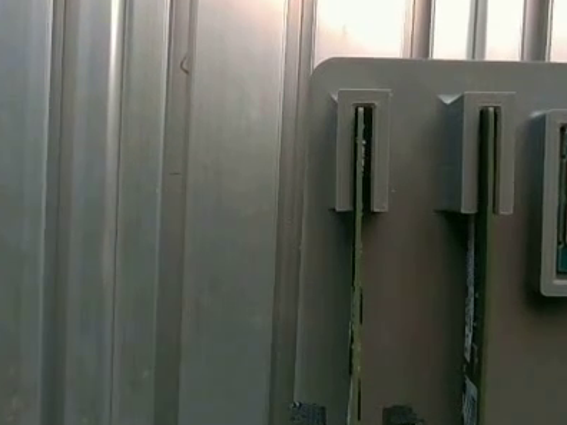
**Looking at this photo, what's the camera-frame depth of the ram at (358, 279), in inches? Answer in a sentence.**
From the viewpoint of this photo, the ram at (358, 279) is 6.6 inches away.

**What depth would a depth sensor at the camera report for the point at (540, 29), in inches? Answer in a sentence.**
From the viewpoint of this photo, the point at (540, 29) is 7.3 inches away.

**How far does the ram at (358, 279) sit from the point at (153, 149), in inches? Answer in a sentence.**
The Euclidean distance from the point at (153, 149) to the ram at (358, 279) measures 3.3 inches.

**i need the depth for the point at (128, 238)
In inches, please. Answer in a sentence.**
In camera coordinates, the point at (128, 238) has a depth of 7.7 inches.

